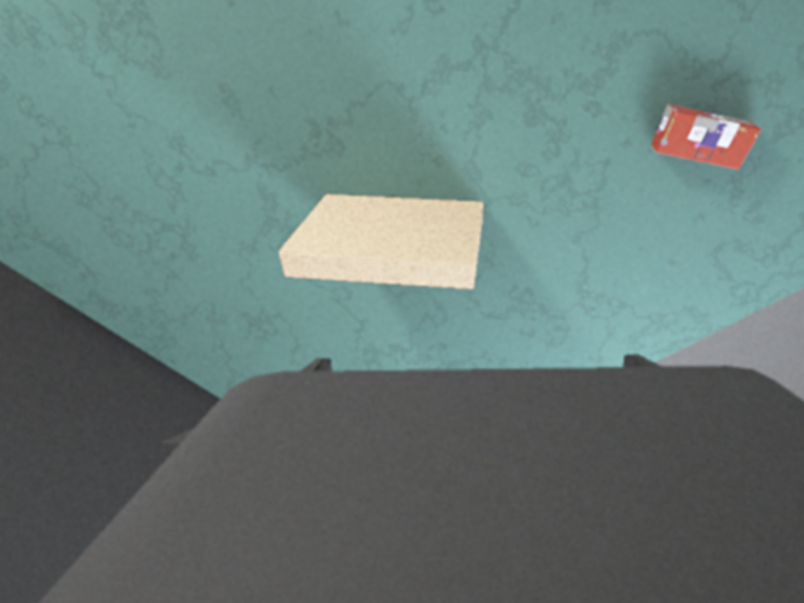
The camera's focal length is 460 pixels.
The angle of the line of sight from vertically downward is 37°.
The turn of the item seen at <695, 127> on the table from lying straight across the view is 6°.
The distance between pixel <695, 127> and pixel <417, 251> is 0.193 m.
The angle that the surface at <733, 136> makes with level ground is 0°.
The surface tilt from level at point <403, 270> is 1°.
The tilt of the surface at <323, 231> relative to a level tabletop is 90°.
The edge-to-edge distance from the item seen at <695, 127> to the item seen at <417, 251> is 0.123 m.
